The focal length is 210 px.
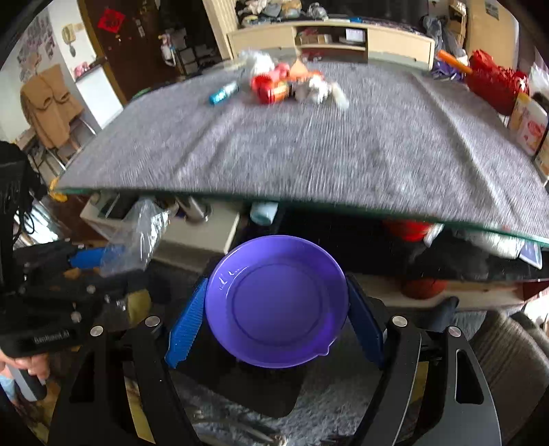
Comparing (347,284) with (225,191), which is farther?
(225,191)

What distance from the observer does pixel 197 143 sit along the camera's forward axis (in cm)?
21.3

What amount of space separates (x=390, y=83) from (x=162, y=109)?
432 mm

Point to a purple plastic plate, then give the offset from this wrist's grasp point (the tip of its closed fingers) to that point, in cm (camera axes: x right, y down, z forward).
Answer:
(278,302), offset (0.1, 0.7, -1.5)

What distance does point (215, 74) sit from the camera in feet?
1.342

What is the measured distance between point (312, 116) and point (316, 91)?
0.040 meters

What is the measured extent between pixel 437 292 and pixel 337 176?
0.337 meters

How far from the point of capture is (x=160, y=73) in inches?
66.58

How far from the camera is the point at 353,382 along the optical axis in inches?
13.58

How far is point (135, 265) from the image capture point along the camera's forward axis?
13.2cm

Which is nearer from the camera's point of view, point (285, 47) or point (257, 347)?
point (257, 347)

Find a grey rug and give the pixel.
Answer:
(308, 411)

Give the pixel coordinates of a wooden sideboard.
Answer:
(329,38)

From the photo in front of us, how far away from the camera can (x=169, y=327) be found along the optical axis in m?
0.070

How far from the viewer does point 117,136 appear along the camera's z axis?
0.328 meters

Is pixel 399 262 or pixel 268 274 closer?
pixel 268 274

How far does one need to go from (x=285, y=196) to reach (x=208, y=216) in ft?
0.817

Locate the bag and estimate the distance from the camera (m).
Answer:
[137,236], 0.148 m

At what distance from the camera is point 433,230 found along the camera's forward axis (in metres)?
0.245

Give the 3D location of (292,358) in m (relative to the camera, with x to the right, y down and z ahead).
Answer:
(0.009, 0.065, 0.089)

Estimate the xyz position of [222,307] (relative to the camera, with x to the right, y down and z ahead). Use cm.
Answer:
(-3.0, 4.7, 11.2)
